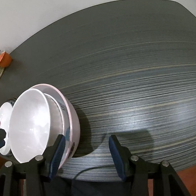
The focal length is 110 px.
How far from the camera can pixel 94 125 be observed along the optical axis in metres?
0.187

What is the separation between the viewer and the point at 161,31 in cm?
21.3

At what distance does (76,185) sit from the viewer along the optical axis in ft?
0.583

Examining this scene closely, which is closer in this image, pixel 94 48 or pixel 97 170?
pixel 97 170

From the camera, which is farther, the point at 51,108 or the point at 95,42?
the point at 95,42

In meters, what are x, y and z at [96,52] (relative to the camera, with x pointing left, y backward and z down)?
(0.000, -0.243, -0.108)

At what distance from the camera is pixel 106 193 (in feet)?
0.491

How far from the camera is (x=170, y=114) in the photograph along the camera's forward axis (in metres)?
0.154

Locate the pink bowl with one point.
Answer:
(72,127)

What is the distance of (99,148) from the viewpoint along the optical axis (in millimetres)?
170

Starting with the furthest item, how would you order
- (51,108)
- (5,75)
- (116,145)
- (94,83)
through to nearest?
(5,75)
(94,83)
(51,108)
(116,145)

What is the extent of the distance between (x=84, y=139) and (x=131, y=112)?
0.093m

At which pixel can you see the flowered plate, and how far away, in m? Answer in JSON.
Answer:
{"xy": [1, 120], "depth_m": 0.264}

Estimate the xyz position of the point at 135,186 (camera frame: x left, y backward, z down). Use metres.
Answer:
(-0.024, -0.046, 0.051)

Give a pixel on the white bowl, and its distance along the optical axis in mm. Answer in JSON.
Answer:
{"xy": [29, 123], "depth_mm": 167}

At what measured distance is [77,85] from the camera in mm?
225

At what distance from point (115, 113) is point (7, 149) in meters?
0.316

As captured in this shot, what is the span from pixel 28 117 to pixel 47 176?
145mm

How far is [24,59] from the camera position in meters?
0.356

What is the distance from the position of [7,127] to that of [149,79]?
402 mm
